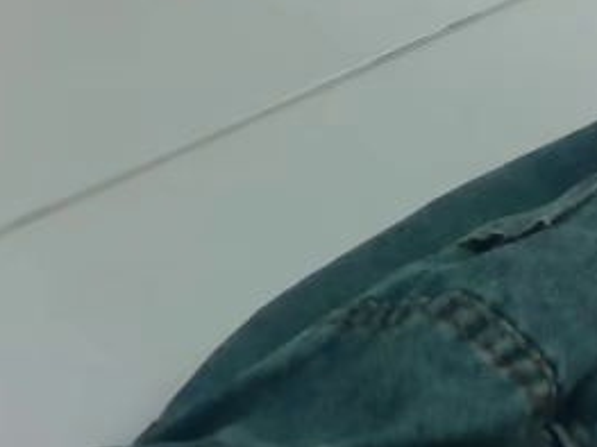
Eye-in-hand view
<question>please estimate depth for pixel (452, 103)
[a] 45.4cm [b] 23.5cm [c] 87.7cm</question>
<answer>[a]</answer>
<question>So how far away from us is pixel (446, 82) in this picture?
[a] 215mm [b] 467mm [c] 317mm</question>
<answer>[b]</answer>
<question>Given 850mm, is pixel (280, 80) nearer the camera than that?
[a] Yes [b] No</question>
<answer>[a]</answer>
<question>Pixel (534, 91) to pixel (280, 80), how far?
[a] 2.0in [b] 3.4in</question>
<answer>[b]</answer>
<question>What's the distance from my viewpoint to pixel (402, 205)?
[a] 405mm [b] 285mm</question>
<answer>[a]</answer>
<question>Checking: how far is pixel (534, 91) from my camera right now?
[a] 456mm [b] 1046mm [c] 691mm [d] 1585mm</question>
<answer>[a]</answer>
